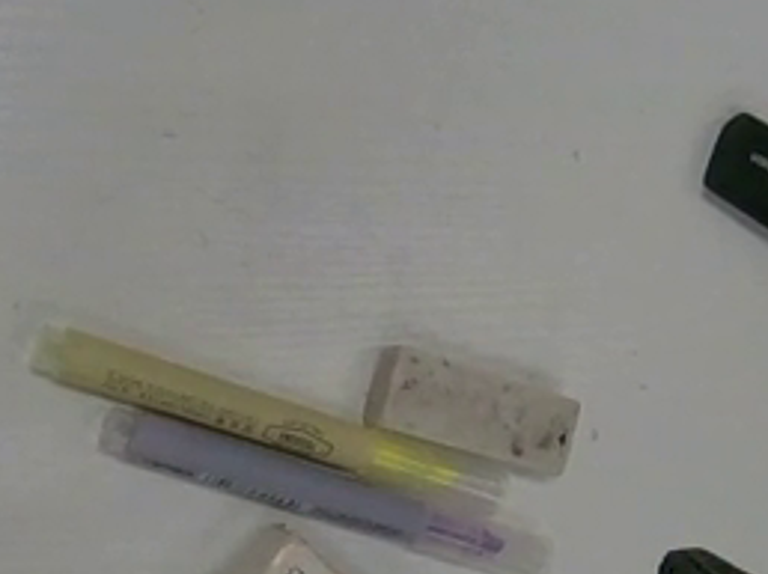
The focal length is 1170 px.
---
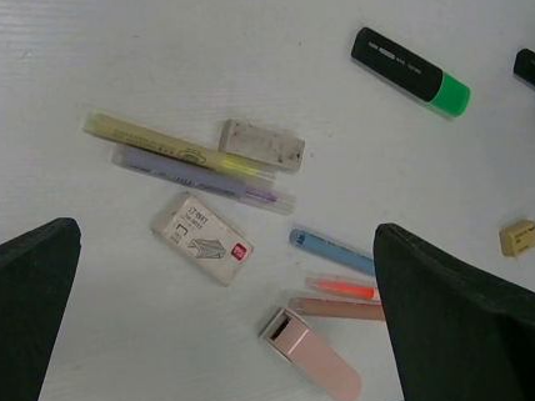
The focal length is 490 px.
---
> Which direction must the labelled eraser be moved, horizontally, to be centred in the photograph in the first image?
Left.
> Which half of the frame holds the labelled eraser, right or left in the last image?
Left.
